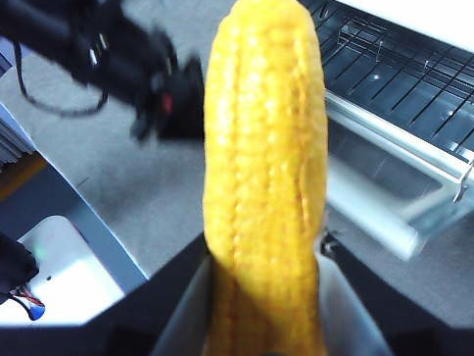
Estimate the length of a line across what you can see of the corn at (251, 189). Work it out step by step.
Physical size ≈ 3.1 cm
Opposite edges: (205, 189), (324, 189)
Apparent size = 324 - 205 = 119 px
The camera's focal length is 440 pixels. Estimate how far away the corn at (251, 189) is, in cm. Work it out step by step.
Depth = focal length × physical size / apparent size = 440 × 3.1 / 119 = 11.5 cm
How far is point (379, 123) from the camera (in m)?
0.446
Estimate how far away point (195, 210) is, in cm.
51.6
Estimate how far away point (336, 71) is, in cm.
56.9
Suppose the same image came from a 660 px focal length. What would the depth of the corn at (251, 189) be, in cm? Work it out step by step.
Depth = focal length × physical size / apparent size = 660 × 3.1 / 119 = 17.2 cm
